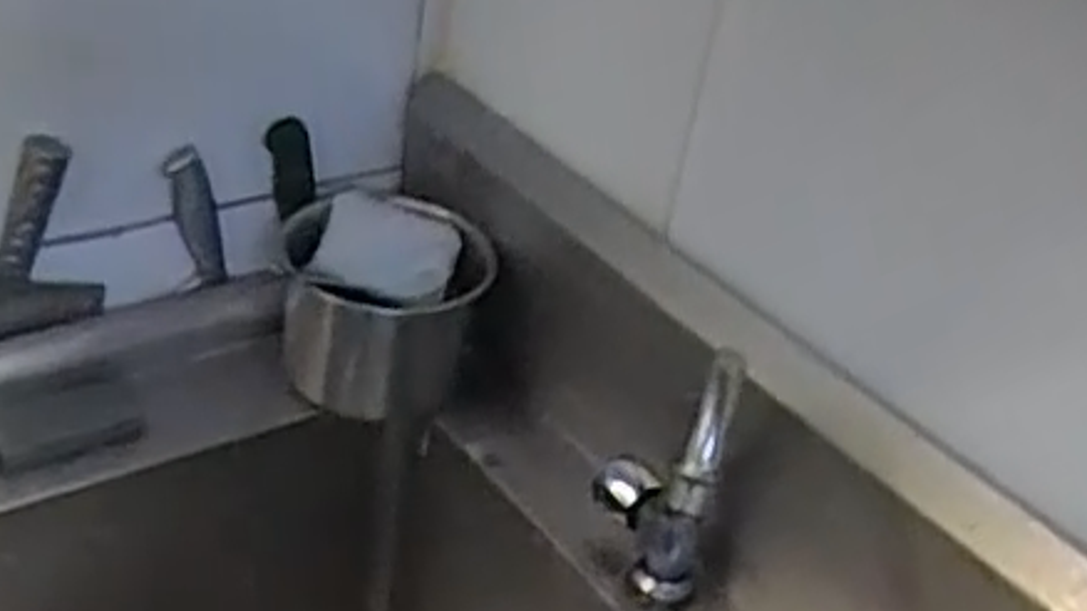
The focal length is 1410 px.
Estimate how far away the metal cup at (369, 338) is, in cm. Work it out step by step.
Edge pixels: (380, 193), (380, 422)
Real size ≈ 17.1 cm
Size in the image = 422 - 193 = 229 px
Distance from the camera = focal length * real size / size in the image = 1410 * 17.1 / 229 = 105.3 cm
